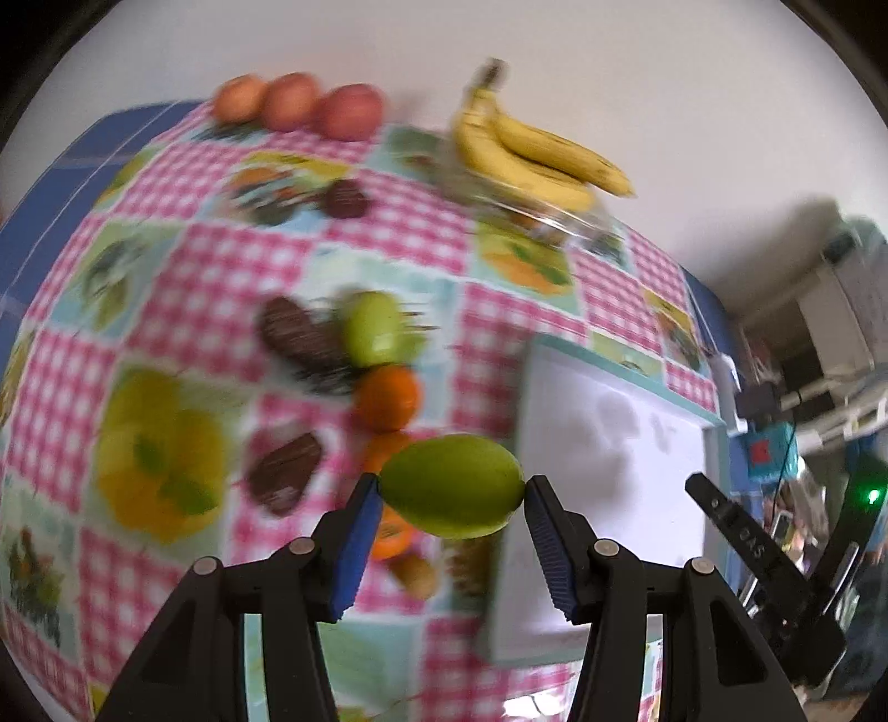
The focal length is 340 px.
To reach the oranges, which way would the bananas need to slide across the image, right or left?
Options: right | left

left

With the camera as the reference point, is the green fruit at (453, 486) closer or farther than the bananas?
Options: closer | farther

closer

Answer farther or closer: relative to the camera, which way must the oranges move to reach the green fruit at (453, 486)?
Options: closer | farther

closer

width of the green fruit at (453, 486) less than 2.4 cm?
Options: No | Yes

No

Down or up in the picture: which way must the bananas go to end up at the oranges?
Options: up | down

down

